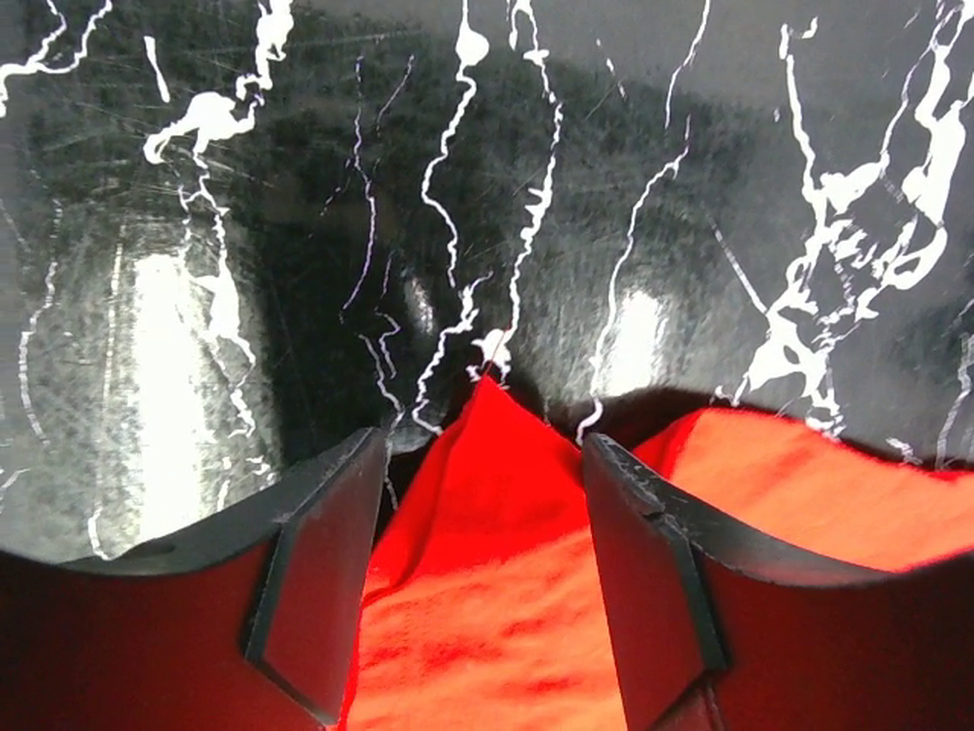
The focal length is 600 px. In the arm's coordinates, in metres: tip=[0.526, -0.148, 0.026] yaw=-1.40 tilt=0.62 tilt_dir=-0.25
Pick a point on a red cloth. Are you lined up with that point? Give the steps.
Red cloth: at (484, 632)
Spot straight below the gripper: (472, 434)
Offset right in the image ≈ 0.005 m
Offset up in the image ≈ -0.068 m
Image right, in the arm's axes = (cos(yaw), sin(yaw)) = (cos(-1.40), sin(-1.40)) = (0.170, -0.985)
Image up, in the arm's axes = (-sin(yaw), cos(yaw)) = (0.985, 0.170)
Move = offset right * image right + offset up * image up = 0.005 * (0.170, -0.985) + (-0.068) * (0.985, 0.170) = (-0.066, -0.016) m
Target = tip + move = (0.526, -0.148) + (-0.066, -0.016) = (0.460, -0.164) m
Distance to move = sqrt((-0.066)^2 + (-0.016)^2) = 0.068 m
Lined up (within 0.02 m)? 0.068 >= 0.02, so no
